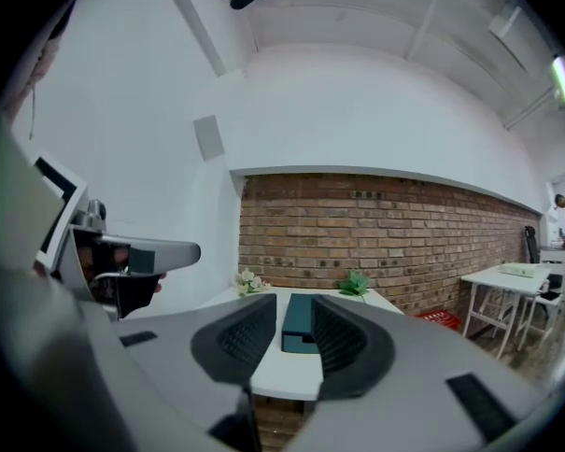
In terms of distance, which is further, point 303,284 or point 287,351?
point 303,284

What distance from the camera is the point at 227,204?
0.760 meters

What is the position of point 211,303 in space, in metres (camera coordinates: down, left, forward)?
(0.318, 0.295, 0.504)

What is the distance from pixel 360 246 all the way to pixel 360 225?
0.119 m

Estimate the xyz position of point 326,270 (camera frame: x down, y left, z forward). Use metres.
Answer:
(0.250, -0.244, 0.741)

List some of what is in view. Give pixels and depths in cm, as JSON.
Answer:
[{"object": "box", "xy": [296, 331], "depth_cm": 28.2}]

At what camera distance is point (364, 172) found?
68.2 cm

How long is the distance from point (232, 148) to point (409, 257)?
126.5 centimetres

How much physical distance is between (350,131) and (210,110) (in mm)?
845

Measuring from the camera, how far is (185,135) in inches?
22.58

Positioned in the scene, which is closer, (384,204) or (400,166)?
(400,166)

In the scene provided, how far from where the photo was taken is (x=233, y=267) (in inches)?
31.35

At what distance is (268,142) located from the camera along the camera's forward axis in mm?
729

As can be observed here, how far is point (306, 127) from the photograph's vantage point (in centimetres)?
70.2

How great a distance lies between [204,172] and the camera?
72.4cm

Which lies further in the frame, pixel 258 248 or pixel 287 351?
pixel 258 248

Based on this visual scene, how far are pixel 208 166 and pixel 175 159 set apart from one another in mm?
202

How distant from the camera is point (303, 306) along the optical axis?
1.329 ft
